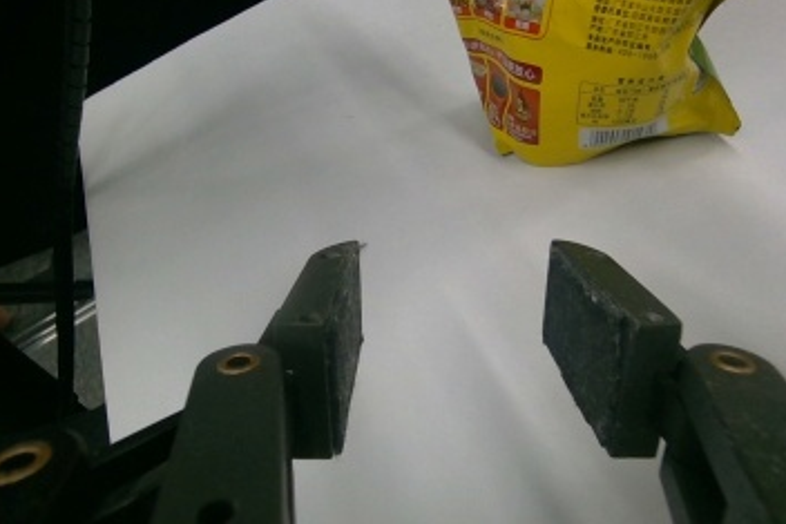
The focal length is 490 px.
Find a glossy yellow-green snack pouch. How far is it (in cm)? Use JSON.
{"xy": [597, 81], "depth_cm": 16.2}
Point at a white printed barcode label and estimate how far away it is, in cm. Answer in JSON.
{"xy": [597, 139], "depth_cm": 18.6}
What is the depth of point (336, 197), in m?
0.236
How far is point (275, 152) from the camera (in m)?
0.268
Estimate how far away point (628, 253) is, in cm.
17.7
